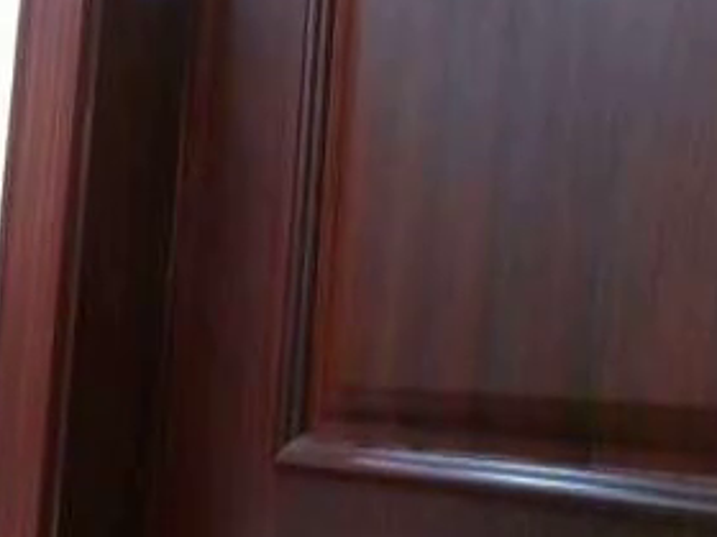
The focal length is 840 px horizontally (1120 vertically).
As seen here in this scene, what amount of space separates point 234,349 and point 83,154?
0.505ft

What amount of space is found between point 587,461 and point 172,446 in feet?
1.005

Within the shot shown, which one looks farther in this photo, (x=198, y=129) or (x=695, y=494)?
(x=198, y=129)

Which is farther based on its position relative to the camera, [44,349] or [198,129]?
[198,129]

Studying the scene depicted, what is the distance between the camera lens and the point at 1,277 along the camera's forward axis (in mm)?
584

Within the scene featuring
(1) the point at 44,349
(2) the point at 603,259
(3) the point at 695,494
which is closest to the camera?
(3) the point at 695,494

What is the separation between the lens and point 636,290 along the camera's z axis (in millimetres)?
488

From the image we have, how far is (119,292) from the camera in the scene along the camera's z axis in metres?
0.610

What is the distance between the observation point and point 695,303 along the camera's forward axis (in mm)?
473

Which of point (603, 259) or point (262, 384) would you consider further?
point (262, 384)

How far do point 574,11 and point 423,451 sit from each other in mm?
218

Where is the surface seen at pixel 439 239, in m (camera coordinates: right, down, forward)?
(0.049, -0.014, 0.550)

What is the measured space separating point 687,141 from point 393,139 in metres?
0.178

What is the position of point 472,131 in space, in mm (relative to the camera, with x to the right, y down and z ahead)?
(69, -64, 551)

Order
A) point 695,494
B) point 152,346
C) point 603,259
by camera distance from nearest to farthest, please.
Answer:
point 695,494, point 603,259, point 152,346

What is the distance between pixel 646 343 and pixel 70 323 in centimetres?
37.2

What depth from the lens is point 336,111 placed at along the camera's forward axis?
0.603 m

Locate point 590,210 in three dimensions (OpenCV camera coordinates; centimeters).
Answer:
(13.0, -2.4, 50.8)

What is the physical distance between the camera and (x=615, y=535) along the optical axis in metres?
0.470

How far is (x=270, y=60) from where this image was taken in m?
0.640

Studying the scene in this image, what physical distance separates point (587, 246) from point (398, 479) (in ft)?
0.505

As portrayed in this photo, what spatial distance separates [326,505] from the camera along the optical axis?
1.824 feet

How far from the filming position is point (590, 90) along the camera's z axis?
51.9 centimetres
